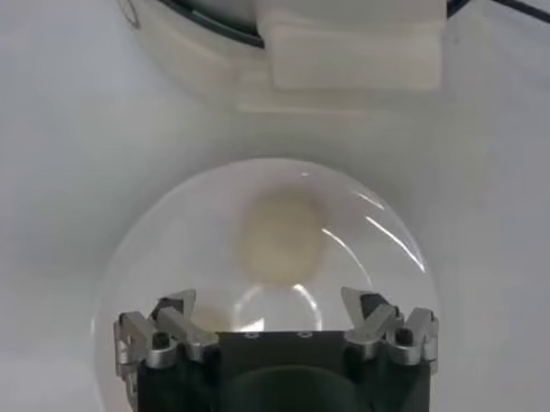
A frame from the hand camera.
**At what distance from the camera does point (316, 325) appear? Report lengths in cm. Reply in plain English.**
From the lens, point (316, 325) is about 34.4 centimetres away.

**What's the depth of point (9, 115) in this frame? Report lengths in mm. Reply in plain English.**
The camera is separated from point (9, 115) by 310 millimetres.

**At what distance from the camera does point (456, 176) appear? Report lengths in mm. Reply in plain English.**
The estimated depth of point (456, 176) from the camera is 370 millimetres.

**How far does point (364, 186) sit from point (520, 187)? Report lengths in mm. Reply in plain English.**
The 3D distance between point (520, 187) and point (364, 186) comes to 161 millimetres.

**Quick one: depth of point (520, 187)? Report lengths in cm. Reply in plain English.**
From the lens, point (520, 187) is about 38.1 centimetres away.

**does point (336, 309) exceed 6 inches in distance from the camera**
Yep.

